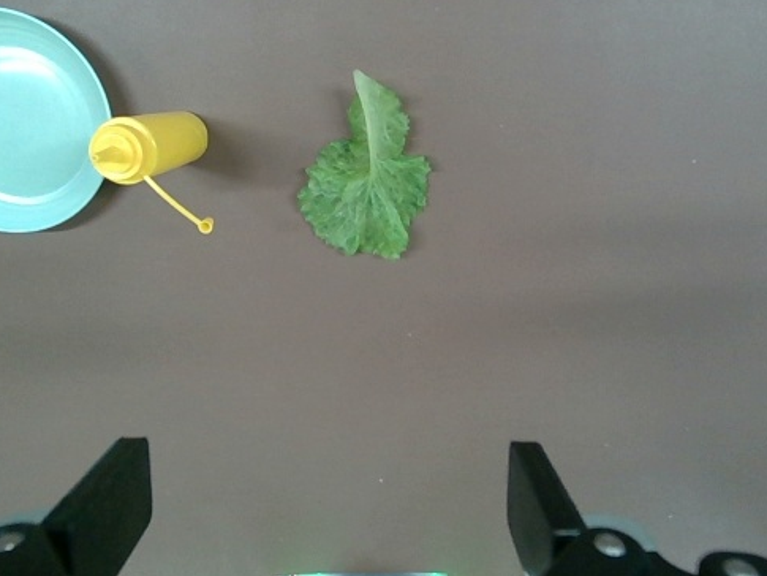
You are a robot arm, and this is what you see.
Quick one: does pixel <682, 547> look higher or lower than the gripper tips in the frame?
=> In the frame, pixel <682, 547> appears lower than the gripper tips.
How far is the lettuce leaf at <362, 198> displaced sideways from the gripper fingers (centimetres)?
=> Estimate: 0.3 centimeters to the right.
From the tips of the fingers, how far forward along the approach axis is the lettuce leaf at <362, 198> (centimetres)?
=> 40.9 centimeters along the approach axis.
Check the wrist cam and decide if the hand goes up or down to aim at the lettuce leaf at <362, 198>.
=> Nudge it up.
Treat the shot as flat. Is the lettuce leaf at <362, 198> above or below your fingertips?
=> The lettuce leaf at <362, 198> appears above the fingertips in the shot.
